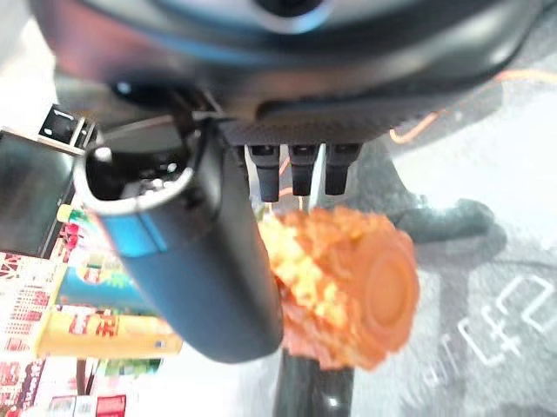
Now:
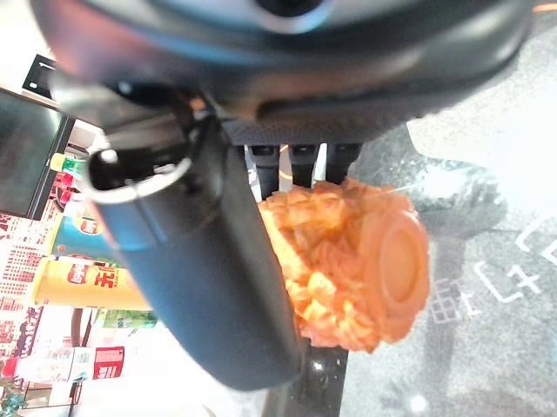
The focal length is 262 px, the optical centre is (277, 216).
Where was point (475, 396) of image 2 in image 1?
out of view
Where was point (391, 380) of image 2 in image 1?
out of view
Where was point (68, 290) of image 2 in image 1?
[69, 343]
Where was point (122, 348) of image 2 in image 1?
[123, 397]
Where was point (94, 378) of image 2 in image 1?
out of view
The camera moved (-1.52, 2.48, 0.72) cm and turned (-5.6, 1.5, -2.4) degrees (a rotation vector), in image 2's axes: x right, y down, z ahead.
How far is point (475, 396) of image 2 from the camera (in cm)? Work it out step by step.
In image 1: out of view, so can't triangulate
Depth ≈ 14.1 cm
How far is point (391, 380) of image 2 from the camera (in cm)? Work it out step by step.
In image 1: out of view, so can't triangulate
Depth ≈ 18.0 cm
